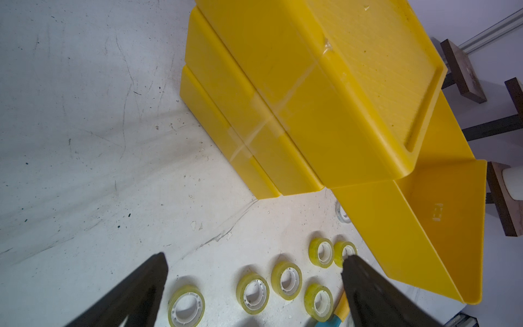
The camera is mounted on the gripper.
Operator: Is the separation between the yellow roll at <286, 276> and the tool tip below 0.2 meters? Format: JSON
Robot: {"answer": false}
